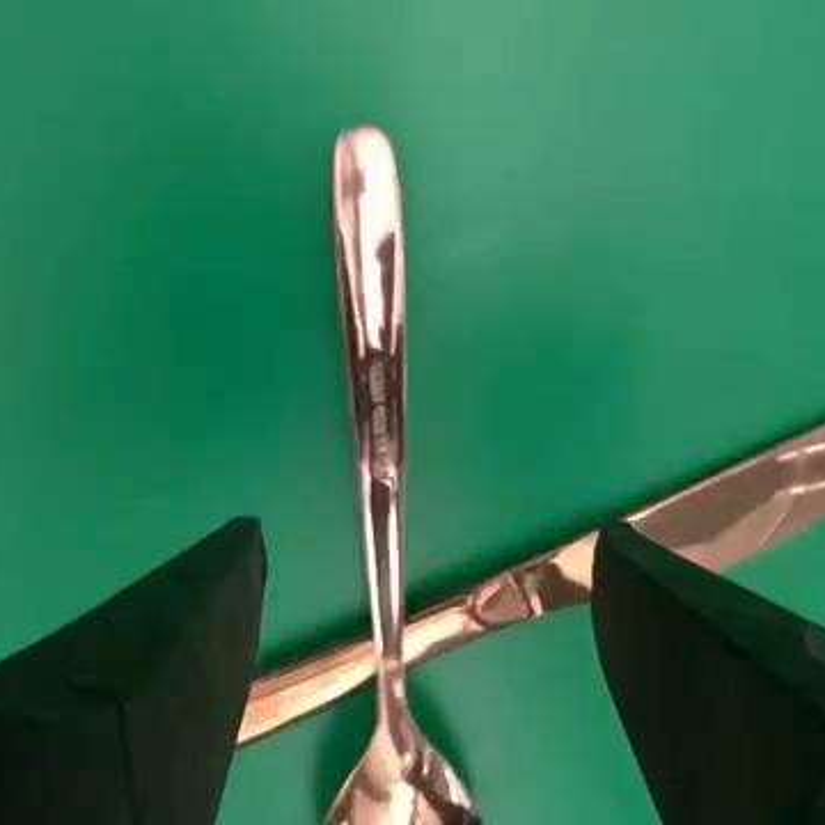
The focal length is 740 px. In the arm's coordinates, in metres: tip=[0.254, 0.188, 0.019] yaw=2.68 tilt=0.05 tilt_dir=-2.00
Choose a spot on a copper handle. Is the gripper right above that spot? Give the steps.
Copper handle: pixel (370, 344)
Where the gripper would land: (416, 478)
Gap right in the image ≈ -0.009 m
Gap up in the image ≈ 0.025 m
Image right, in the arm's axes = (cos(yaw), sin(yaw)) = (cos(2.68), sin(2.68)) = (-0.895, 0.445)
Image up, in the arm's axes = (-sin(yaw), cos(yaw)) = (-0.445, -0.895)
Move = gap right · image right + gap up · image up = -0.009 · (-0.895, 0.445) + 0.025 · (-0.445, -0.895) = (-0.003, -0.026) m
Goal = tip + move = (0.254, 0.188) + (-0.003, -0.026) = (0.251, 0.162) m
Distance to move = √((-0.003)² + (-0.026)²) = 0.026 m
Lined up (within 0.02 m)? 0.026 ≥ 0.02, so no
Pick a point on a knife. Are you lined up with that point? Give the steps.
Knife: pixel (812, 468)
Where the gripper would land: (416, 478)
Gap right in the image ≈ 0.072 m
Gap up in the image ≈ 0.000 m
Image right, in the arm's axes = (cos(yaw), sin(yaw)) = (cos(2.68), sin(2.68)) = (-0.895, 0.445)
Image up, in the arm's axes = (-sin(yaw), cos(yaw)) = (-0.445, -0.895)
Move = gap right · image right + gap up · image up = 0.072 · (-0.895, 0.445) + 0.000 · (-0.445, -0.895) = (-0.064, 0.032) m
Goal = tip + move = (0.254, 0.188) + (-0.064, 0.032) = (0.190, 0.220) m
Distance to move = √((-0.064)² + 0.032²) = 0.072 m
Lined up (within 0.02 m)? 0.072 ≥ 0.02, so no
